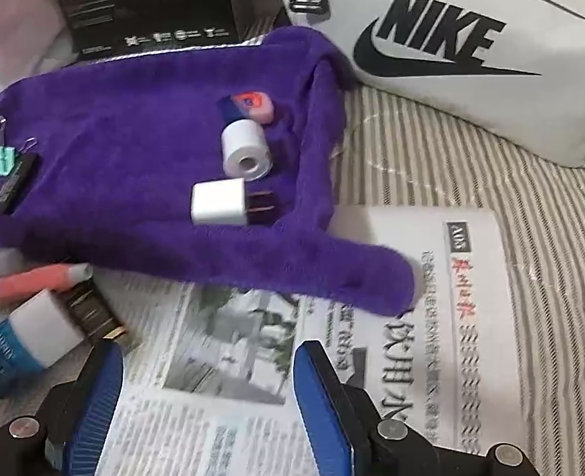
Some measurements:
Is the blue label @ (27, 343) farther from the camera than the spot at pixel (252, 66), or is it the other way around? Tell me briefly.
The spot at pixel (252, 66), by depth.
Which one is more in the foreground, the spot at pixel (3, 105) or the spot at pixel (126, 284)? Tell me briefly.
Should be the spot at pixel (126, 284).
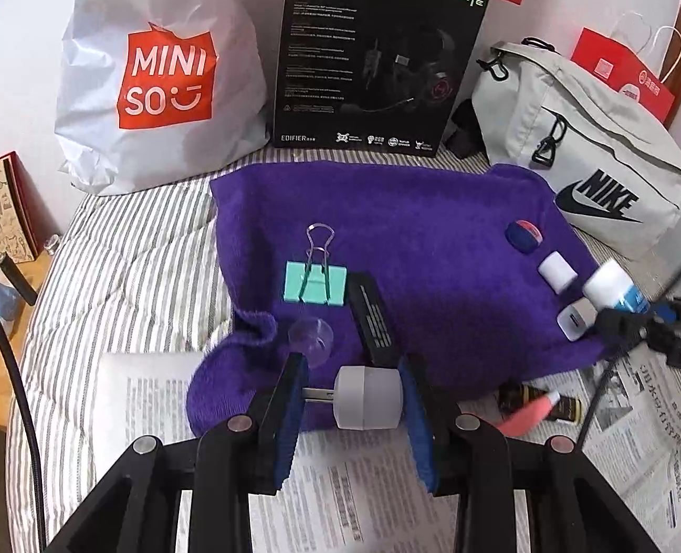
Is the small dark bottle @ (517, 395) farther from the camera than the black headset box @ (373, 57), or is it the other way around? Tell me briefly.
The black headset box, by depth.
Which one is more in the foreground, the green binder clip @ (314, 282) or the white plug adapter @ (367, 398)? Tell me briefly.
Should be the white plug adapter.
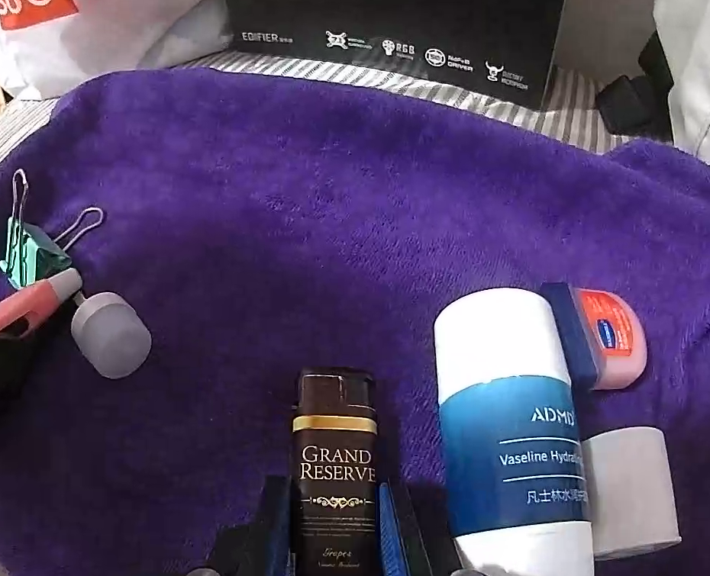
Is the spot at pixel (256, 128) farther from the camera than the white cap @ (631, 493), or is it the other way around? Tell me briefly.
The spot at pixel (256, 128), by depth.
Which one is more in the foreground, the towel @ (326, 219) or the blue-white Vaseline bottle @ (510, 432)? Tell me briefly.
Should be the blue-white Vaseline bottle.
